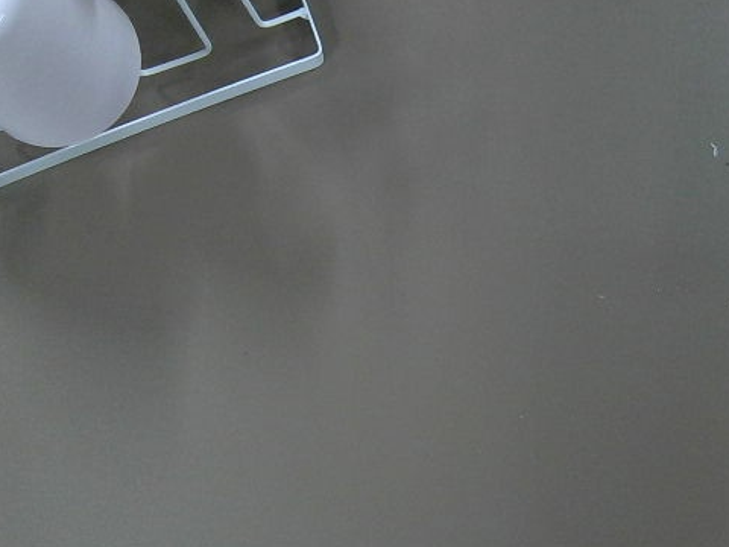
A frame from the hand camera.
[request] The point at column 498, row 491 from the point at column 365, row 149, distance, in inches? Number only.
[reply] 8.0
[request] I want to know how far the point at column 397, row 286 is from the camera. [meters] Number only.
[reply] 0.393
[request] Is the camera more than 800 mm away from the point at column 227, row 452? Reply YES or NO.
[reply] NO.
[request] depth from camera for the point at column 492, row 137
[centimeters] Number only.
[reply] 40.0
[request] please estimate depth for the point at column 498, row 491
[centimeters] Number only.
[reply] 38.1
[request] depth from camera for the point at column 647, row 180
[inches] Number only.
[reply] 15.6
